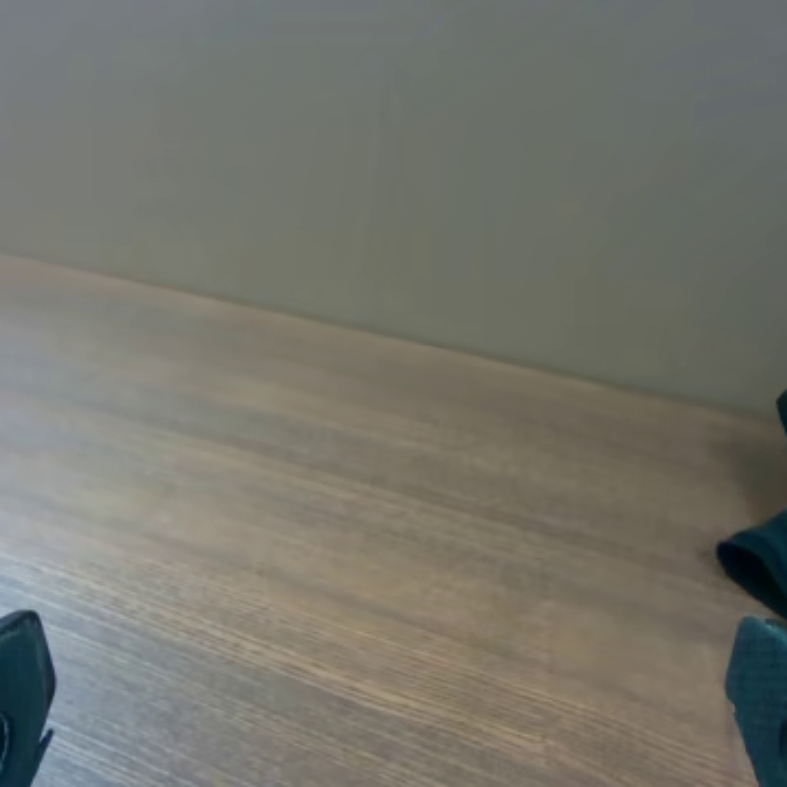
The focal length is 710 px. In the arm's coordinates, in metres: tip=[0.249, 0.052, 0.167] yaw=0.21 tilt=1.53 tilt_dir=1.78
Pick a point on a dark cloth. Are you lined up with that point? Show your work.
Dark cloth: at (759, 556)
Where the gripper would land if lowered straight down: below the picture
Offset right in the picture ≈ 0.216 m
Offset up in the picture ≈ 0.244 m
Picture right, in the arm's axes = (cos(yaw), sin(yaw)) = (cos(0.21), sin(0.21)) = (0.978, 0.208)
Picture up, in the arm's axes = (-sin(yaw), cos(yaw)) = (-0.208, 0.978)
Move = offset right * picture right + offset up * picture up = 0.216 * (0.978, 0.208) + 0.244 * (-0.208, 0.978) = (0.160, 0.284) m
New position = tip + move = (0.249, 0.052) + (0.160, 0.284) = (0.409, 0.336) m
Length of the move = sqrt(0.160^2 + 0.284^2) = 0.326 m
Lined up (within 0.02 m)? 0.326 >= 0.02, so no
